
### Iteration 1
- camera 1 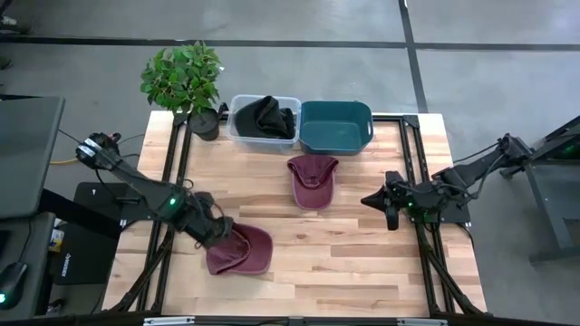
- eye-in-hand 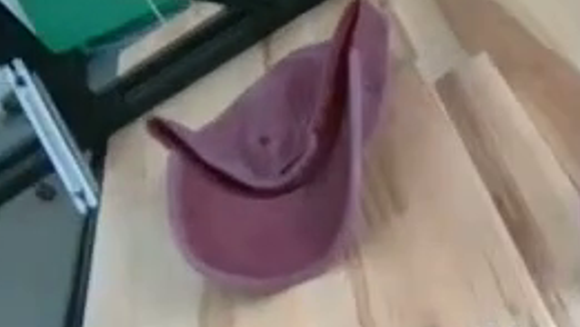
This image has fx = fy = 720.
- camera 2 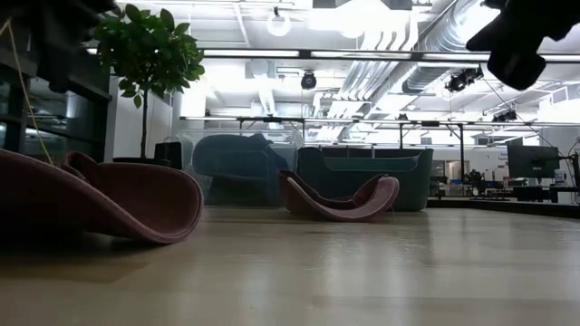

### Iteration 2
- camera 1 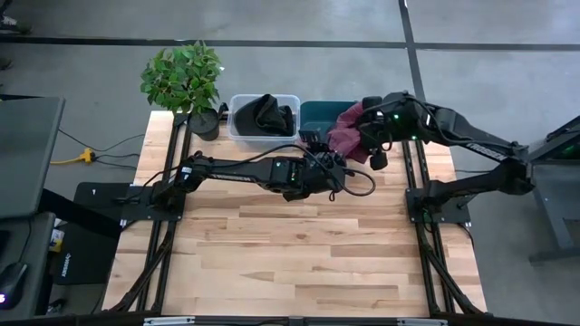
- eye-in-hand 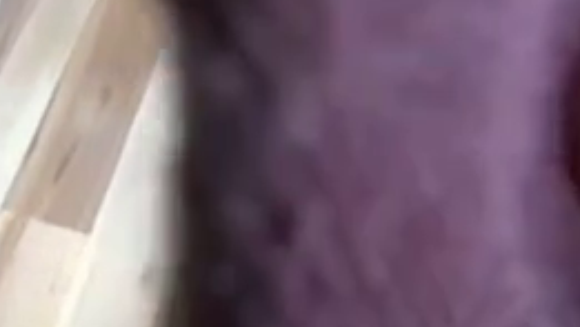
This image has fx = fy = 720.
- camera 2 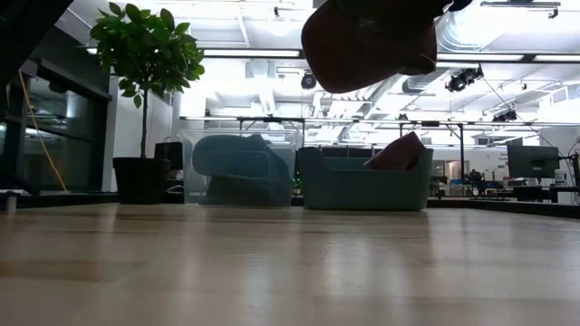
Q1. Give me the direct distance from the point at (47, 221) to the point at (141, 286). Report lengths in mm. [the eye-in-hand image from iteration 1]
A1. 205 mm

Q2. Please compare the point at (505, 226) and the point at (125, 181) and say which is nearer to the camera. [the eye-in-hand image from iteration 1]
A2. the point at (505, 226)

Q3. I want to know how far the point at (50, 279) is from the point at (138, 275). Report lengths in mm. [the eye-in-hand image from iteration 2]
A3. 42 mm

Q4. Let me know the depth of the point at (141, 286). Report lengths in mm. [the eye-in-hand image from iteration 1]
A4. 567 mm

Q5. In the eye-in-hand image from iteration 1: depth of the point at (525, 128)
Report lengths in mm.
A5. 438 mm

